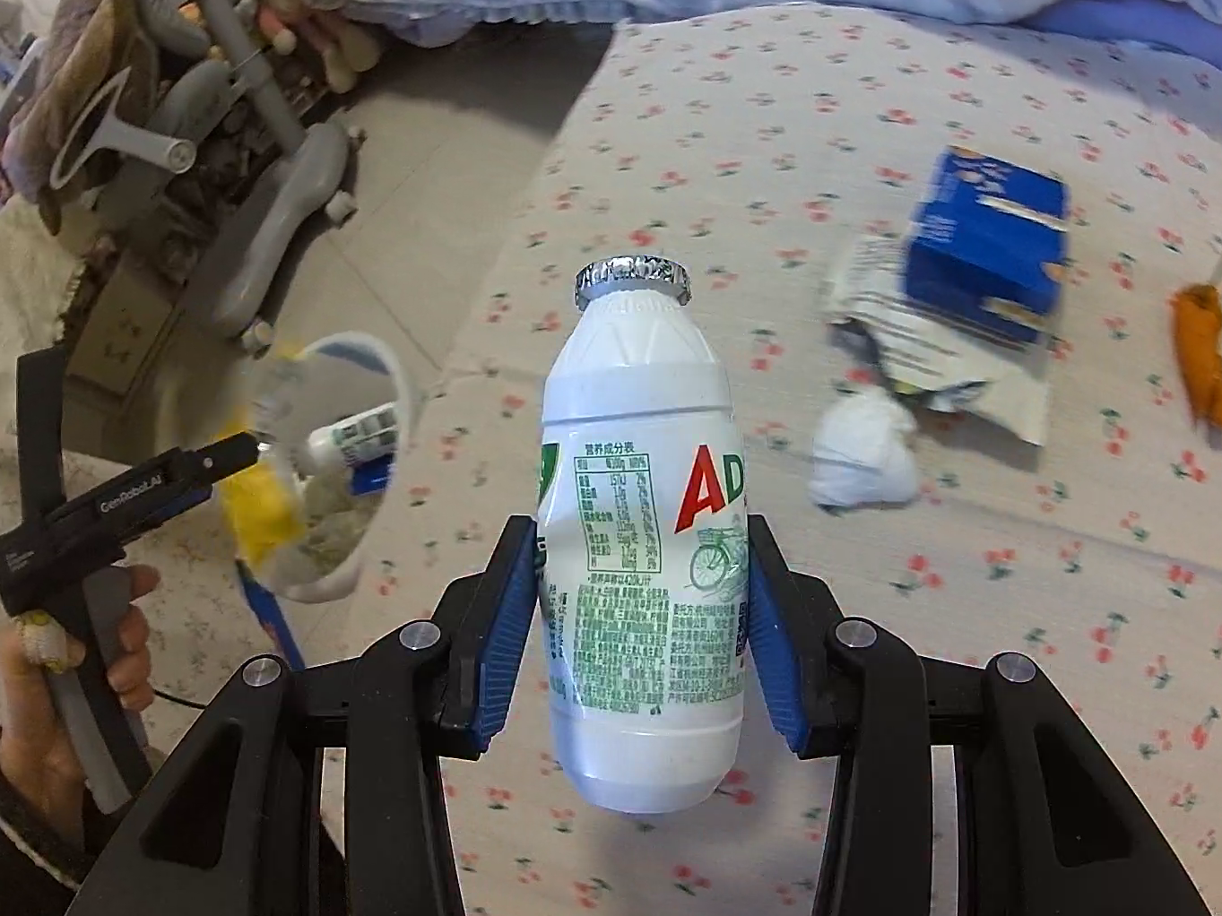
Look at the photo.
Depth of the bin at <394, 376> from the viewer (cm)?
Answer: About 31.6 cm.
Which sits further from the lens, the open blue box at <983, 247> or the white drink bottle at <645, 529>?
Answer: The open blue box is farther.
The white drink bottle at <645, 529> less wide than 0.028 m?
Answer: No.
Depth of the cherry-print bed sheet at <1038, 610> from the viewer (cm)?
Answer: Roughly 14.5 cm from the viewpoint.
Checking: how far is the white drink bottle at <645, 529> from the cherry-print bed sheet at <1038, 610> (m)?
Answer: It comes to 0.153 m.
